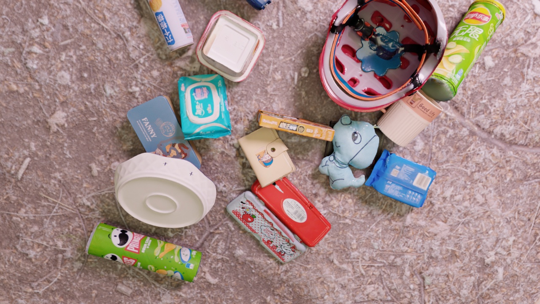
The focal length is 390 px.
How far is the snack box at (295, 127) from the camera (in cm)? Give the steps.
Edge pixels: (257, 117), (333, 134)
Actual span across the line of sight ≈ 16.1 cm
Apparent span = √((333 − 257)² + (134 − 117)²) = 78 px
Distance = focal length × actual span / apparent span = 390 × 16.1 / 78 = 80.5 cm
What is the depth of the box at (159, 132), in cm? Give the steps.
Edge pixels: (159, 96), (198, 168)
Actual span across the line of sight ≈ 16.8 cm
Apparent span = √((198 − 159)² + (168 − 96)²) = 82 px
Distance = focal length × actual span / apparent span = 390 × 16.8 / 82 = 79.9 cm
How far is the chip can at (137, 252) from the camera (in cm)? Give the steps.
Edge pixels: (88, 238), (198, 268)
Actual span across the line of sight ≈ 24.7 cm
Apparent span = √((198 − 88)² + (268 − 238)²) = 114 px
Distance = focal length × actual span / apparent span = 390 × 24.7 / 114 = 84.5 cm
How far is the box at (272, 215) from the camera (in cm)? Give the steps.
Edge pixels: (253, 182), (316, 244)
Actual span across the line of sight ≈ 19.5 cm
Apparent span = √((316 − 253)² + (244 − 182)²) = 88 px
Distance = focal length × actual span / apparent span = 390 × 19.5 / 88 = 86.4 cm
